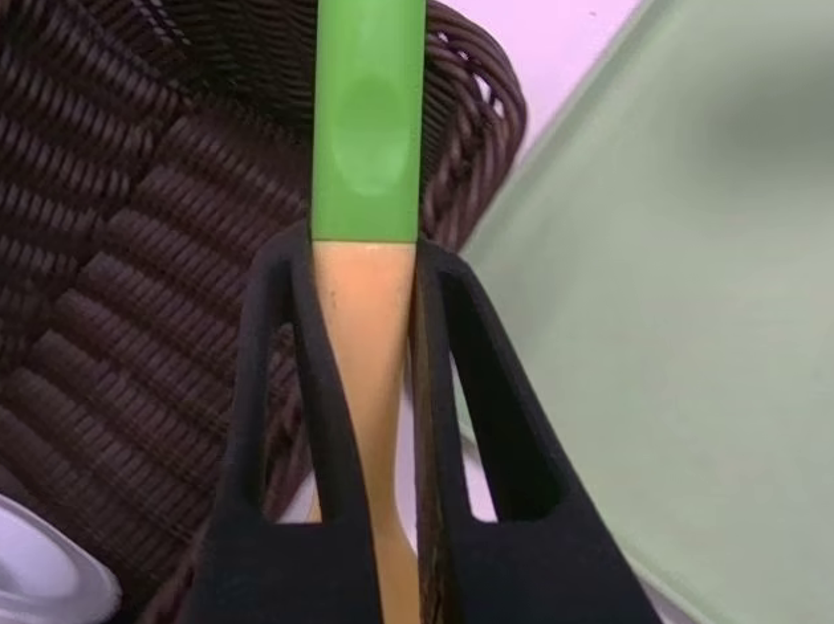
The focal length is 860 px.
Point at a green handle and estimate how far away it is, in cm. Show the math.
Pixel: (369, 102)
Endpoints: (319, 21), (425, 25)
Span in the image = sqrt((425 - 319)**2 + (25 - 21)**2) = 106 px
Physical span ~ 1.5 cm
Depth = focal length * physical span / span in the image = 860 * 1.5 / 106 = 12.2 cm
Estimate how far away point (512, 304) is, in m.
0.307
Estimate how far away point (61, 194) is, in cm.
35.5
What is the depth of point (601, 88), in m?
0.311
